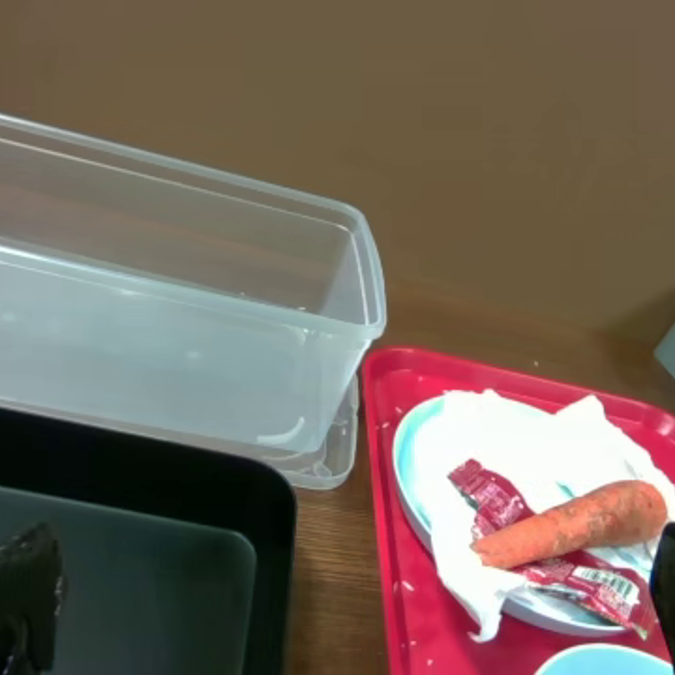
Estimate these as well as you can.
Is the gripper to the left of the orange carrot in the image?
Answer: yes
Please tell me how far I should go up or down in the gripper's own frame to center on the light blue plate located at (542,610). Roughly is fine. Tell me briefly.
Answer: It's 17 centimeters down.
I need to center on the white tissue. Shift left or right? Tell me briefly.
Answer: I'd say right.
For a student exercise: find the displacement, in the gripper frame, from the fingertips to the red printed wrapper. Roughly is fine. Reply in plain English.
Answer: Looks like 11 centimeters to the right, 18 centimeters down and 16 centimeters forward.
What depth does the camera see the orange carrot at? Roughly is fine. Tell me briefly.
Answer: About 35 centimeters.
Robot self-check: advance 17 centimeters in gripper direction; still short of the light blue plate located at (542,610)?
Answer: no
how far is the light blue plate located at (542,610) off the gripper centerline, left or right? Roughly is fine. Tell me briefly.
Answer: Best guess: 9 centimeters to the right.
